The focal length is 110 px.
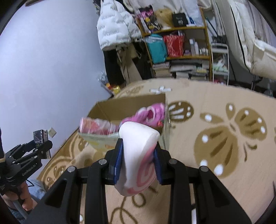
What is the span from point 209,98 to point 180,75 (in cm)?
83.9

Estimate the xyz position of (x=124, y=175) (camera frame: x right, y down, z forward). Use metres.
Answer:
(-0.012, 0.054, 0.083)

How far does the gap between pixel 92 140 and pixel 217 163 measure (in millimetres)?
346

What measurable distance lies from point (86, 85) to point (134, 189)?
1308 millimetres

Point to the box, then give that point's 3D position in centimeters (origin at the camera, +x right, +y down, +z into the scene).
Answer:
[103, 141], at (-8.8, 7.0, 25.9)

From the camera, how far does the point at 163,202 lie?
172 mm

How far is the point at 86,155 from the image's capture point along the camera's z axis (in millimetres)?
337

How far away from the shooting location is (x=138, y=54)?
1.165 m

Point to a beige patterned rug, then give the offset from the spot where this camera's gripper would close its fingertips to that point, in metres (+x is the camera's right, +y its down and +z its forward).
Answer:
[224,137], offset (0.253, 0.032, 0.099)

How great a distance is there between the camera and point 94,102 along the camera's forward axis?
51.14 inches

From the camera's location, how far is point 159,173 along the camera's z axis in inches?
2.68

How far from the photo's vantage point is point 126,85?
1292 mm

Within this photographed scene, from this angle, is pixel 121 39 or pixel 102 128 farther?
pixel 121 39

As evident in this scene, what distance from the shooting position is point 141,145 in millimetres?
89

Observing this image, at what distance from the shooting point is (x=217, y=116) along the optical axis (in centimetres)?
29.1

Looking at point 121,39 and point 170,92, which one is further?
point 121,39

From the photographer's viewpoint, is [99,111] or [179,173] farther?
[99,111]

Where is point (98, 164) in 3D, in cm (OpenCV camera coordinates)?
(-3.0, 3.8, 7.0)

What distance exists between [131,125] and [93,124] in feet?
0.692

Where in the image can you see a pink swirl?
(138, 155)
